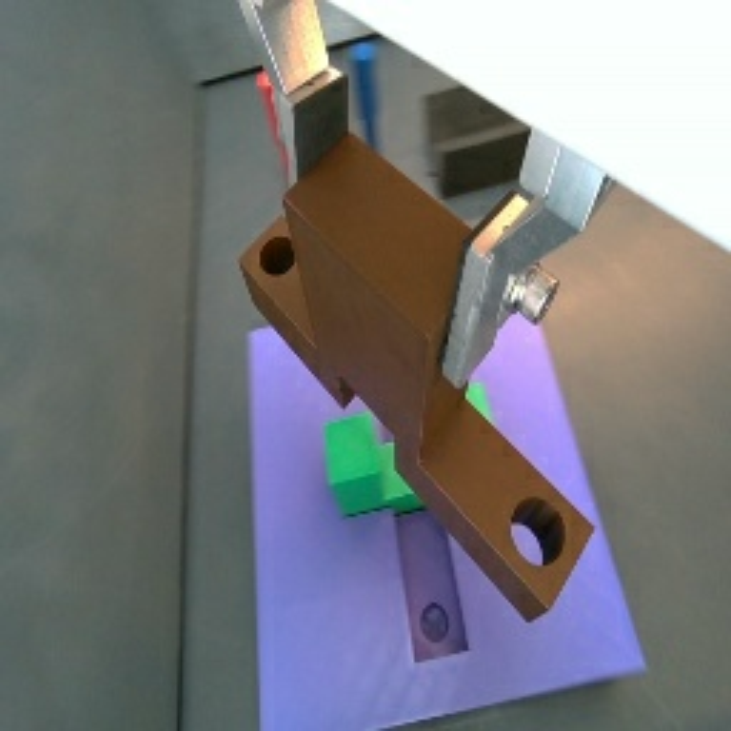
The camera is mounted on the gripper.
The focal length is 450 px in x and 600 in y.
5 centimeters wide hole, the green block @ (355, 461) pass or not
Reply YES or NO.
YES
